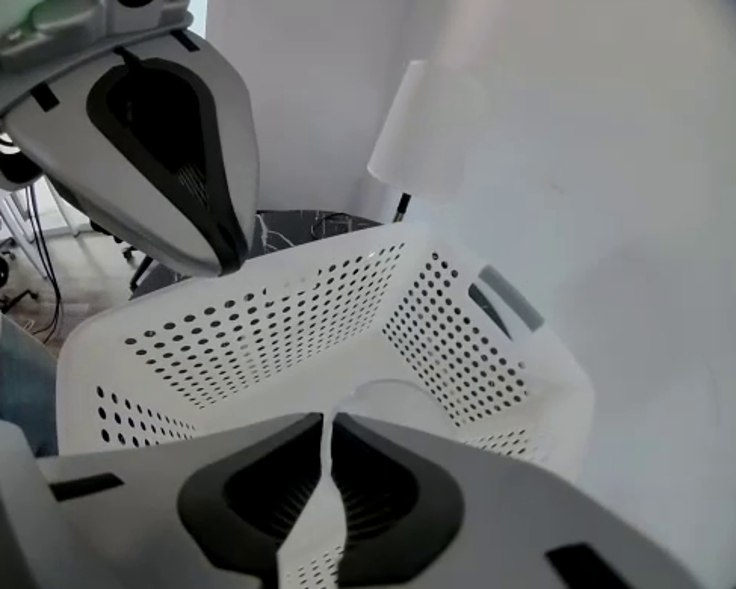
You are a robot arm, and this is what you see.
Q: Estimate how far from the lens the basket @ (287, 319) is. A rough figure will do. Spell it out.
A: Twenty-one centimetres.
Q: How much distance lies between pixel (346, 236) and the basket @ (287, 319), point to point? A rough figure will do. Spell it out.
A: Ten centimetres.
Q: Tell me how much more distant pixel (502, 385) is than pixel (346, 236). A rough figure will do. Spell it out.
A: Four centimetres.
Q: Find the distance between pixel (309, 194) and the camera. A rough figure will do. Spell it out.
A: One hundred sixty-four centimetres.
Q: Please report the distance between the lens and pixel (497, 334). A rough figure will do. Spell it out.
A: Twenty-three centimetres.
